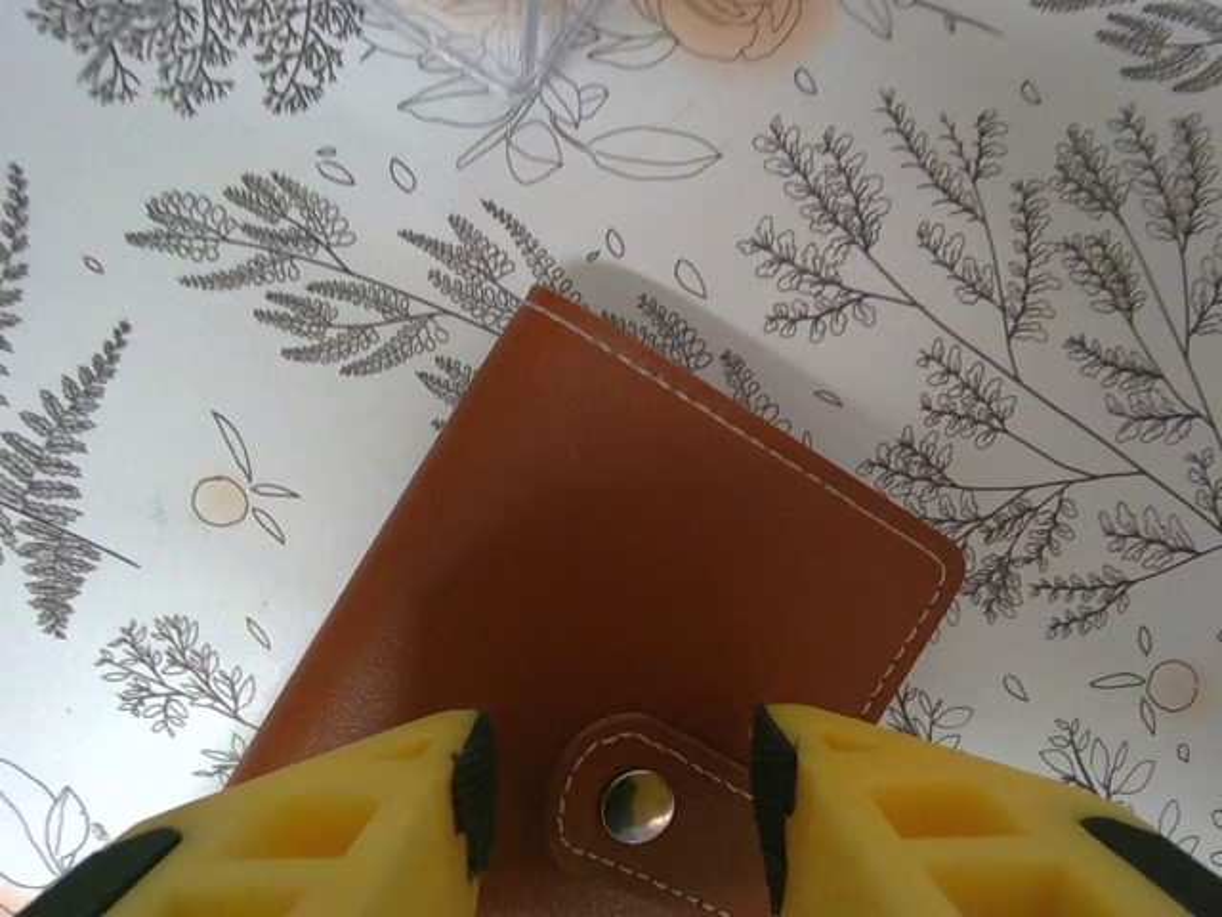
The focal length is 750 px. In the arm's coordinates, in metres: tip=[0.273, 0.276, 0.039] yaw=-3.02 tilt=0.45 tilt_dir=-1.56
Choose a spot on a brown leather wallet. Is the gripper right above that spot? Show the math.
Brown leather wallet: pixel (613, 564)
Spot straight below the gripper: (623, 730)
Offset right in the image: about -0.001 m
Offset up in the image: about 0.021 m
Image right, in the arm's axes = (cos(yaw), sin(yaw)) = (cos(-3.02), sin(-3.02)) = (-0.993, -0.121)
Image up, in the arm's axes = (-sin(yaw), cos(yaw)) = (0.121, -0.993)
Move = offset right * image right + offset up * image up = -0.001 * (-0.993, -0.121) + 0.021 * (0.121, -0.993) = (0.004, -0.021) m
New position = tip + move = (0.273, 0.276) + (0.004, -0.021) = (0.277, 0.255) m
Length of the move = sqrt(0.004^2 + (-0.021)^2) = 0.021 m
Lined up (within 0.02 m)? 0.021 >= 0.02, so no
